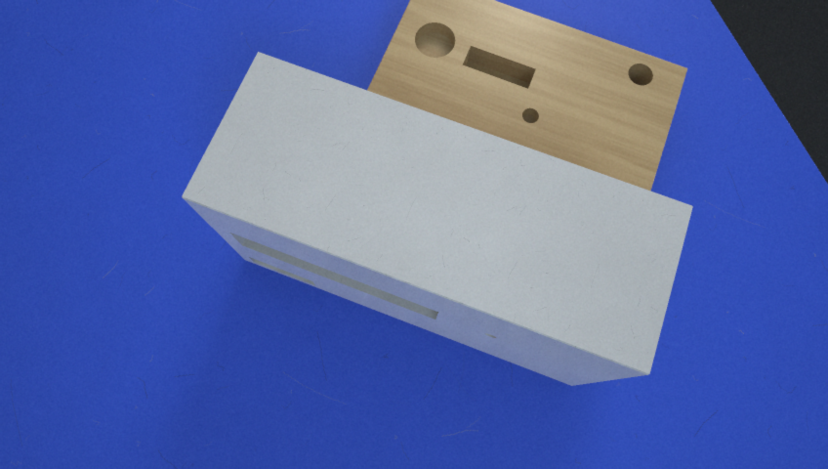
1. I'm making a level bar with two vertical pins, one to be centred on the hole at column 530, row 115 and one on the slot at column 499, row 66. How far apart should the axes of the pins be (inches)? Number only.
1.4
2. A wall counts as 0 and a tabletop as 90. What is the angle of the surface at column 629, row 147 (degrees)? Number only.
90
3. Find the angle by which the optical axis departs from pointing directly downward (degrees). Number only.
17
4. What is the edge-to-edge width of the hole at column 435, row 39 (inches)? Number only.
0.9
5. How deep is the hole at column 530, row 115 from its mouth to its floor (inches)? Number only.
0.3
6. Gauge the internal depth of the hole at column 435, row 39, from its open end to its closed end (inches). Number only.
0.4
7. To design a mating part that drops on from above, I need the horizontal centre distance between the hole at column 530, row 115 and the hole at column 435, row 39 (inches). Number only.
2.8
